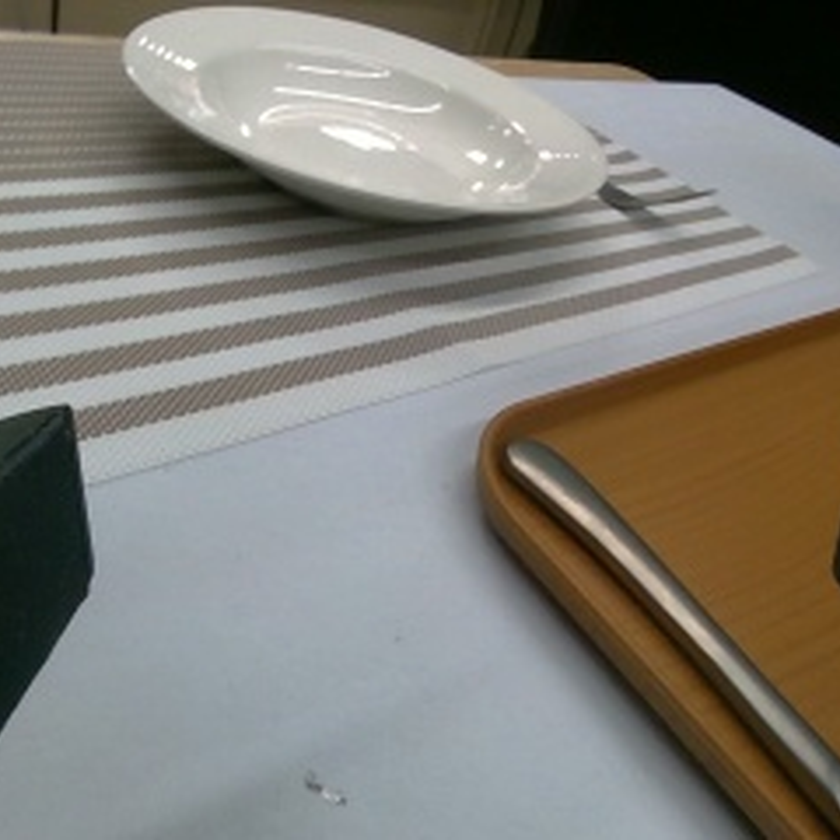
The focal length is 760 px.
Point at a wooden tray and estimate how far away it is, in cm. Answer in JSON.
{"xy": [778, 456], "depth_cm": 25.2}
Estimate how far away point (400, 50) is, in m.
0.409
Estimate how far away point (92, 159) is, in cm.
30.2
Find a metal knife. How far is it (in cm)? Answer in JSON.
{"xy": [691, 631], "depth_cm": 17.8}
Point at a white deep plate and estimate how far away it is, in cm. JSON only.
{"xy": [362, 110], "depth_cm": 39.0}
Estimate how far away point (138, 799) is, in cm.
13.2
